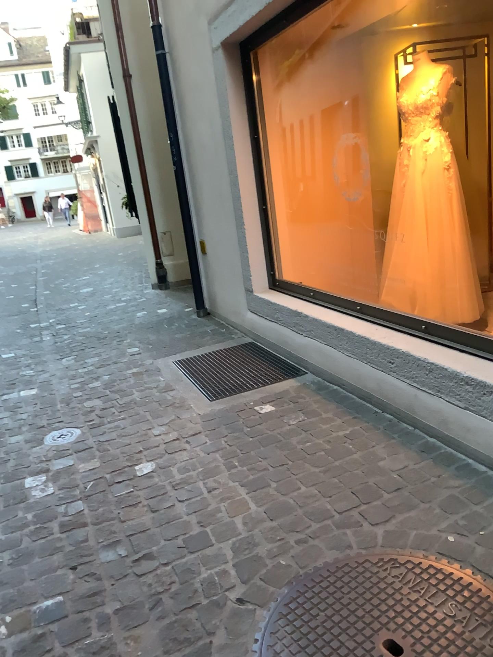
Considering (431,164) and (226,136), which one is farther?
(226,136)

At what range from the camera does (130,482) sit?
7.81ft

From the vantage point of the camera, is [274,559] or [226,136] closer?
[274,559]

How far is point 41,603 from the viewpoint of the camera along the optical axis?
1.72m

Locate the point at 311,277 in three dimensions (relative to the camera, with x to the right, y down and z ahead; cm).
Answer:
(49, -33, 409)

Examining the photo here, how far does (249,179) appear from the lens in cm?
386

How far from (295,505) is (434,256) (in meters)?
2.12

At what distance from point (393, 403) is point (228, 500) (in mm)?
946

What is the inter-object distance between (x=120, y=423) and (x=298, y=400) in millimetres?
988

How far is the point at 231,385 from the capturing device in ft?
11.1

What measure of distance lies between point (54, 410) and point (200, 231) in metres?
2.12

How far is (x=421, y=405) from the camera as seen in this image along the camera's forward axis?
7.87 feet

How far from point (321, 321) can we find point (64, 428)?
156 centimetres

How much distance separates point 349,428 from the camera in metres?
2.58

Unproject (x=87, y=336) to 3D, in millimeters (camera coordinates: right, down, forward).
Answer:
(-1430, 135, 4941)

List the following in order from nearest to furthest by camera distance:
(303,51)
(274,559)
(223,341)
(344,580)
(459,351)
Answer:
(344,580), (274,559), (459,351), (303,51), (223,341)

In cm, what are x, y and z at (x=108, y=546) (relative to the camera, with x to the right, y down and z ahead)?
(-49, 81, 196)

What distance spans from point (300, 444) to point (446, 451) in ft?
2.09

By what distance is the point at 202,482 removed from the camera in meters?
2.31

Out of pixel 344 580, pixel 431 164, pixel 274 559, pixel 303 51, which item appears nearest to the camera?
pixel 344 580

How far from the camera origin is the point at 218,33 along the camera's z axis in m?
3.60

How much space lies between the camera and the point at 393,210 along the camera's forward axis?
3611mm

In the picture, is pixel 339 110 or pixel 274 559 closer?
pixel 274 559
